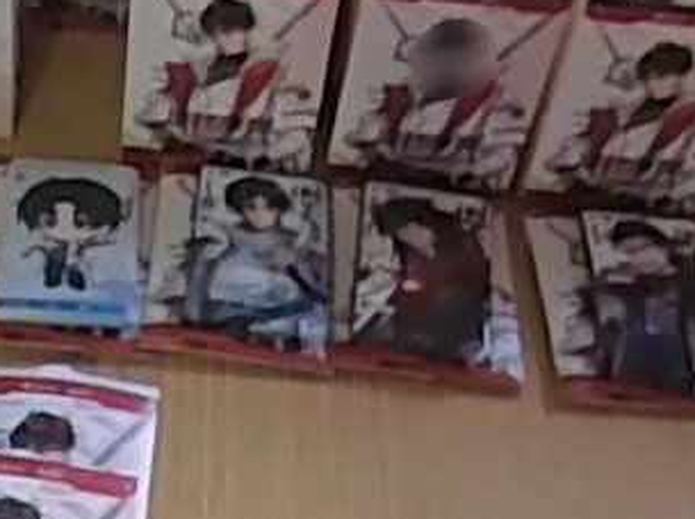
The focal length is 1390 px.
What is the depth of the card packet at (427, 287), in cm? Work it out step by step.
Edges: (427, 189), (427, 380)
Real span ~ 7.6 cm
Apparent span = 380 - 189 = 191 px
Depth = focal length * real span / apparent span = 1390 * 7.6 / 191 = 55.3 cm
